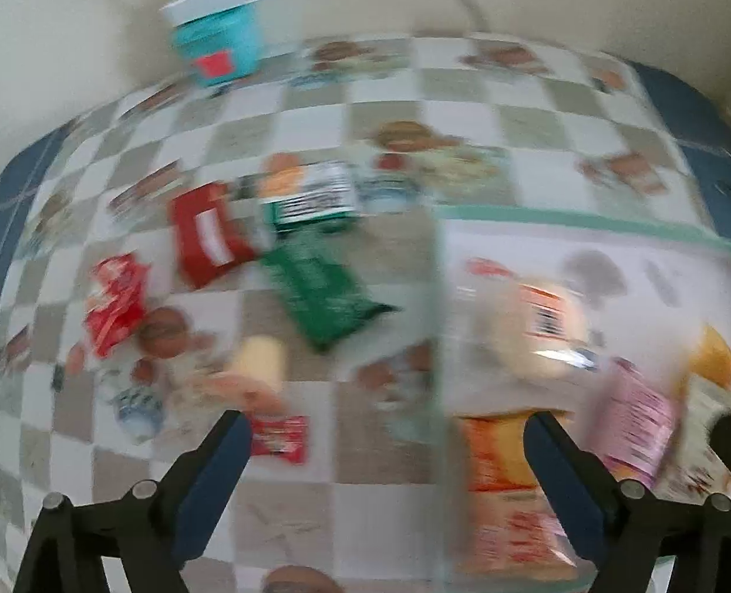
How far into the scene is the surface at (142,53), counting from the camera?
Close to 339 mm.
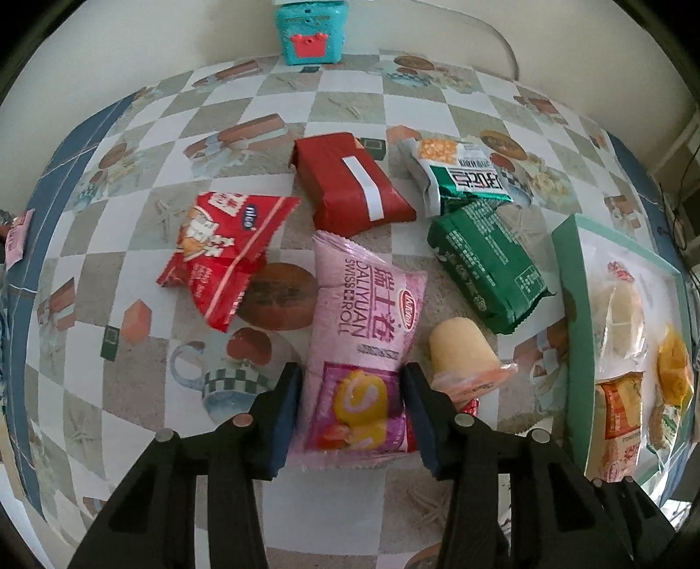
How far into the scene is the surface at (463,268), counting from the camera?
Close to 138 mm.
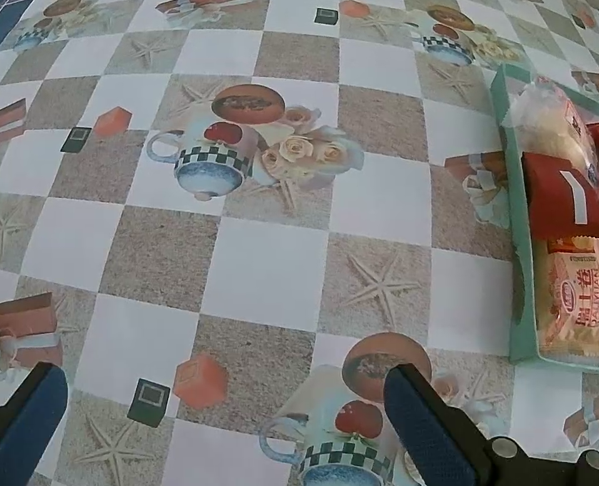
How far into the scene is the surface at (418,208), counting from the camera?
Close to 243 mm.
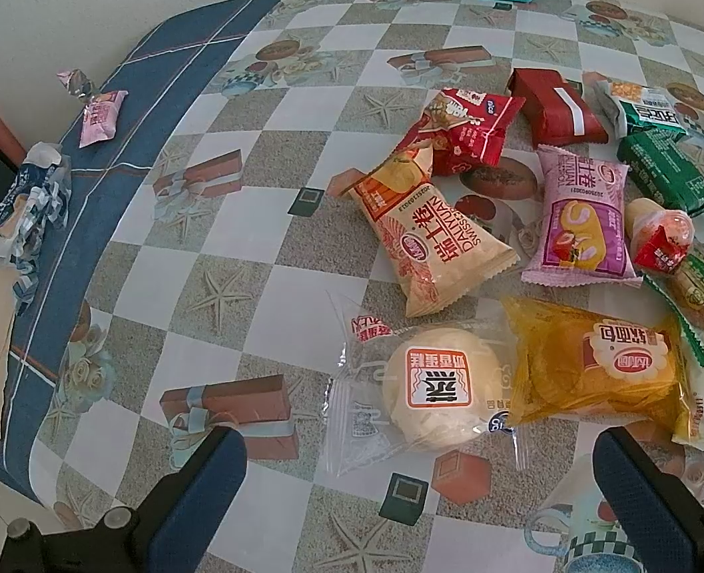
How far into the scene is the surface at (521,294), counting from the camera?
Close to 223 mm.
